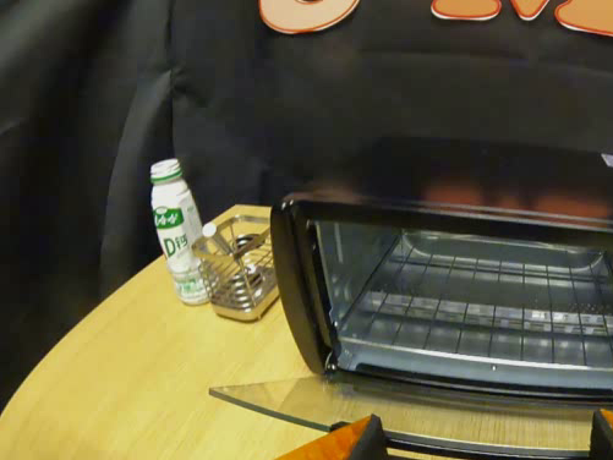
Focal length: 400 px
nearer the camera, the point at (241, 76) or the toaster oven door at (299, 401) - the toaster oven door at (299, 401)
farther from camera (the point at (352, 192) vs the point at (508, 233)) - the point at (352, 192)
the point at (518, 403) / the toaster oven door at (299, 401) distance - 18 cm
